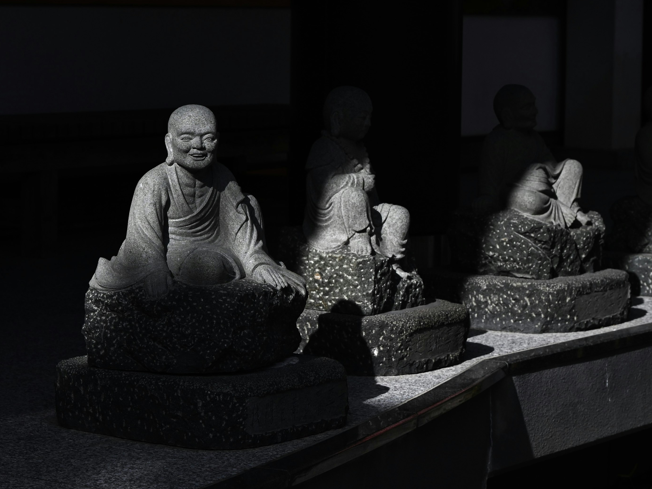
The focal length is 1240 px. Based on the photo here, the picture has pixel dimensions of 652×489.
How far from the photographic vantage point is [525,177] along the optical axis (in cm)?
591

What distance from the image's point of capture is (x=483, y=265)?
595cm

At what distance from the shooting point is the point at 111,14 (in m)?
9.31

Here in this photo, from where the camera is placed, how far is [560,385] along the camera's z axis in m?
5.25

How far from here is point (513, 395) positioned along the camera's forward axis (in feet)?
16.5

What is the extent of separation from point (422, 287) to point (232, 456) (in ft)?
4.95

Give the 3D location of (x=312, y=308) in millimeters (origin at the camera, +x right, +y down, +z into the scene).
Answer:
(-57, 264, 5138)

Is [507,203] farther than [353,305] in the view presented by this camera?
Yes

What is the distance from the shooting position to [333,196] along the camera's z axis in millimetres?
5134

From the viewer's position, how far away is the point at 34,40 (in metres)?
8.86

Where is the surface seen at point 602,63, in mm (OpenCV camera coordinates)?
(2823, -1851, 12787)

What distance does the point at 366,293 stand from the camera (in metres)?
4.94

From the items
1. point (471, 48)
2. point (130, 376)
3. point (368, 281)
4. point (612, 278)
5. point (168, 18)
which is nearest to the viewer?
point (130, 376)

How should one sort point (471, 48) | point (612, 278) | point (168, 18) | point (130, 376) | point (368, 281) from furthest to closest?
point (471, 48)
point (168, 18)
point (612, 278)
point (368, 281)
point (130, 376)

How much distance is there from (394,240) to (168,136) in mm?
1323

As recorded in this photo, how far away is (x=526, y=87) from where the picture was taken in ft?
20.2

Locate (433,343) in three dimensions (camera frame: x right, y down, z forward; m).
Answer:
(0.43, 0.40, 5.02)

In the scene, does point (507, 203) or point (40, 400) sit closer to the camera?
point (40, 400)

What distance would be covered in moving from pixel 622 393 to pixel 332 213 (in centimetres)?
158

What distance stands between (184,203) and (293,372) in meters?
0.69

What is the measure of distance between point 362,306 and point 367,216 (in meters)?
0.38

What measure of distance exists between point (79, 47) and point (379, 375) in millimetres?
5088
